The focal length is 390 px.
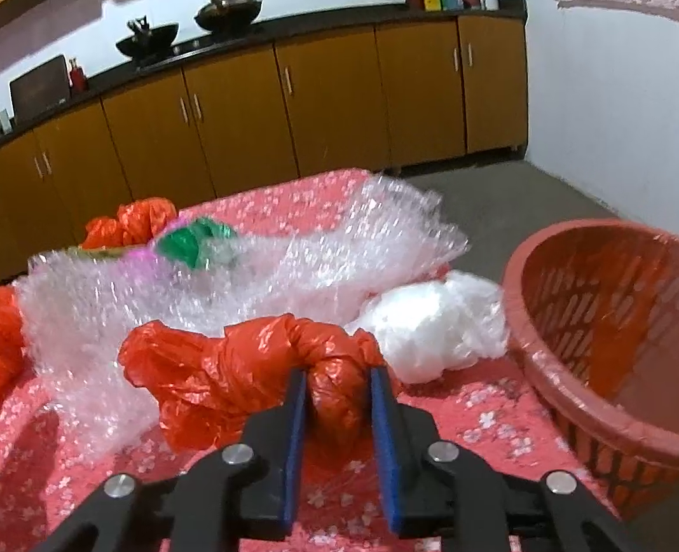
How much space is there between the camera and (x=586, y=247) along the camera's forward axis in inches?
13.57

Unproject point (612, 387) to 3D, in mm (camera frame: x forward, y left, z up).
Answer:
(388, -343, -138)

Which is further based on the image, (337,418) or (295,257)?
(295,257)

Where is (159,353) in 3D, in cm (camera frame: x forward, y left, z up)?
(12.7, 6.4, -2.7)

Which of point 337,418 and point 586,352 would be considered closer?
point 337,418

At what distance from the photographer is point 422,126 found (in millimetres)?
1651

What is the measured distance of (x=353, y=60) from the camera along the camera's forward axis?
1.443m

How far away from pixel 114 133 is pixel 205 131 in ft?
1.341

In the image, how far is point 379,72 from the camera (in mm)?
1484

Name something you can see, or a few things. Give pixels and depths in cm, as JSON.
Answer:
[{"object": "red plastic basket", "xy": [653, 351], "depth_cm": 33.8}, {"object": "green bag", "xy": [195, 245], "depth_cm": 26.1}, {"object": "white bag", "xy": [438, 332], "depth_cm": 20.1}, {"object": "smaller knotted red bag", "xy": [247, 371], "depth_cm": 12.3}]

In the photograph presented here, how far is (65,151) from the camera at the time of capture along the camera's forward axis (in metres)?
1.354

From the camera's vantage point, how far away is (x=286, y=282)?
0.244 meters

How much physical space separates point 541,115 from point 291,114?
1176 mm

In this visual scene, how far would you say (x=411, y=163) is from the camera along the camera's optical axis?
177.0 centimetres

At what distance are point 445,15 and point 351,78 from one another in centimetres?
52.8

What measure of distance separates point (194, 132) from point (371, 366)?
1.616 m

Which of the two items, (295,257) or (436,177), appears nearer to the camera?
(295,257)

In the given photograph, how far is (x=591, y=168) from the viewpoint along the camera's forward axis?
4.463ft
